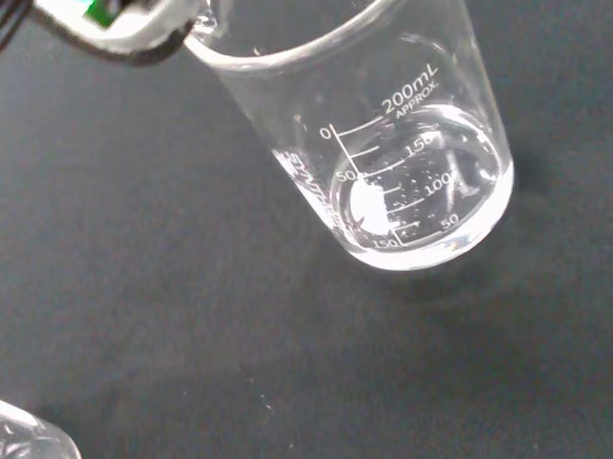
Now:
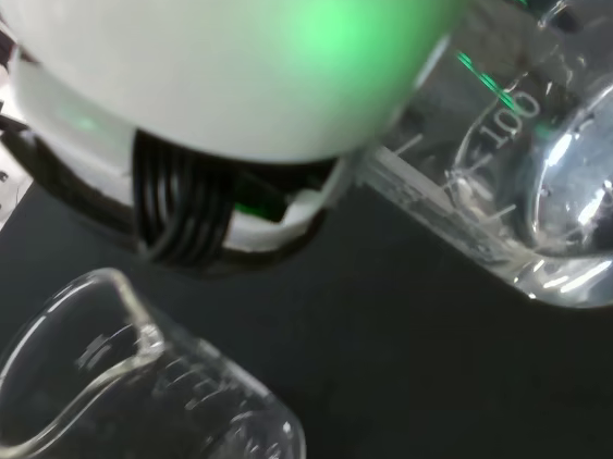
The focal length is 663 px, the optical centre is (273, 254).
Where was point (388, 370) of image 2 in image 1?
[170, 377]
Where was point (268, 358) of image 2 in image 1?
[44, 374]
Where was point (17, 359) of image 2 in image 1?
out of view
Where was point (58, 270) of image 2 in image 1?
out of view
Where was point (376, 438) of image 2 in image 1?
[159, 453]
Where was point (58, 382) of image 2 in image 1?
out of view
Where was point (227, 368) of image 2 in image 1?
out of view
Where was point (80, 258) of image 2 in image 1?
out of view
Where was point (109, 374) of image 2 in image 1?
out of view
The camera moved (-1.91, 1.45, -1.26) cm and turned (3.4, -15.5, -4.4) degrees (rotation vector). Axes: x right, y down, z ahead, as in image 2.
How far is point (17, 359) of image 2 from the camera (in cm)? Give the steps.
In image 1: out of view, so can't triangulate
Depth ≈ 23.2 cm
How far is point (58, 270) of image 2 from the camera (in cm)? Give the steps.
In image 1: out of view, so can't triangulate
Depth ≈ 52.3 cm
